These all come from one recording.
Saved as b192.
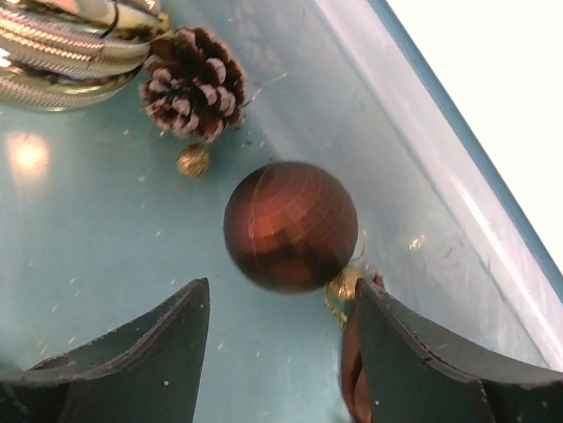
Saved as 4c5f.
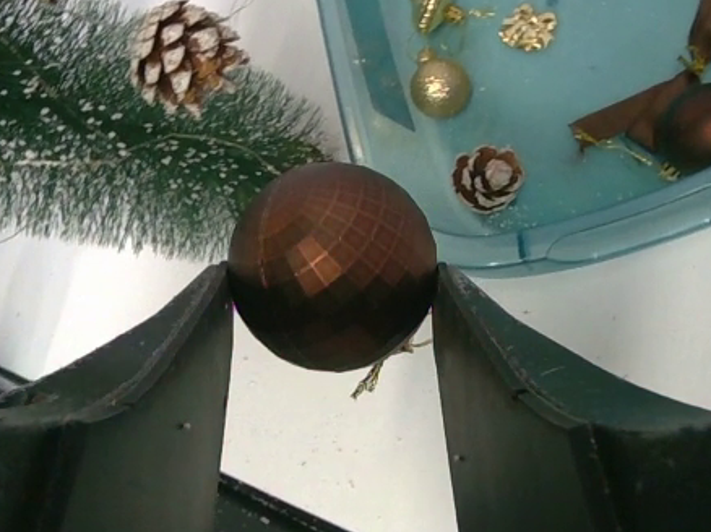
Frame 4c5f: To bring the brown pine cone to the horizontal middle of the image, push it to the left.
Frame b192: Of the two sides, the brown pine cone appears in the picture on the left.
